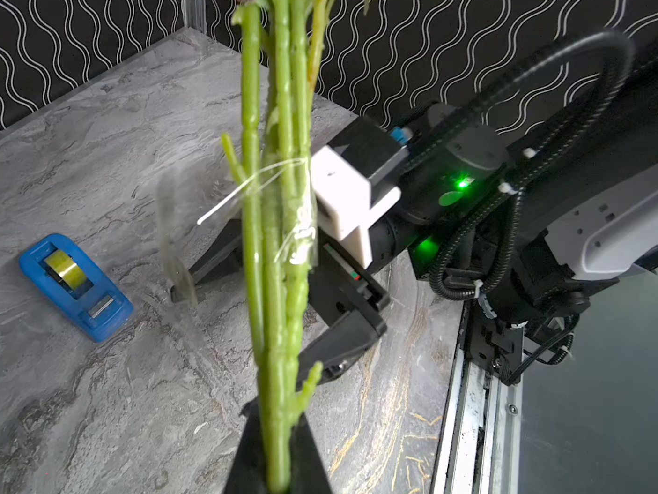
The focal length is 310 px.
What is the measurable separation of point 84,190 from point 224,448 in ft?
1.175

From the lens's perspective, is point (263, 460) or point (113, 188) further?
point (113, 188)

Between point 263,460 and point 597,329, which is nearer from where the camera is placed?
point 263,460

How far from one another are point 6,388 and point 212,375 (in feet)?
0.653

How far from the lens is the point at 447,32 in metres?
0.560

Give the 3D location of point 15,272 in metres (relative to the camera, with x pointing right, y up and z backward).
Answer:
(-0.363, -0.028, -0.314)

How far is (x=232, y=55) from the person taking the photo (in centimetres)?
62.1

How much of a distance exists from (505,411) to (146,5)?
82.7 cm

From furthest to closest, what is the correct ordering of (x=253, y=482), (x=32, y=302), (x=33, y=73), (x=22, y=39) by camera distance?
(x=33, y=73) > (x=22, y=39) > (x=32, y=302) > (x=253, y=482)

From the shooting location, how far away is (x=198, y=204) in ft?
1.409

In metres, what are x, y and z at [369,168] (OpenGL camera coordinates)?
(0.018, 0.035, -0.151)

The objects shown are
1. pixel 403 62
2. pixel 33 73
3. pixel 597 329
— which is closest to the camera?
pixel 33 73

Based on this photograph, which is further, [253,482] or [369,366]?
[369,366]

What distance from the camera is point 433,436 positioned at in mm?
393

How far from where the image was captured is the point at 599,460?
1.448 ft

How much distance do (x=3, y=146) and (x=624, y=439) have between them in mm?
902

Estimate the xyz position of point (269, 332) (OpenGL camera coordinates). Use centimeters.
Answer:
(-1.4, -1.9, -7.4)

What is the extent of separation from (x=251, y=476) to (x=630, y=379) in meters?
0.637

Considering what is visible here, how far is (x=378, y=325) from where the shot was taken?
7.54 inches

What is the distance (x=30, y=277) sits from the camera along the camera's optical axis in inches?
11.15

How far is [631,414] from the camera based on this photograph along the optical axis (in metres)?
0.489

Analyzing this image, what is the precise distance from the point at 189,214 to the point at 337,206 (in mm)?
343

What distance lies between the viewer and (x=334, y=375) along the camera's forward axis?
18.7 centimetres
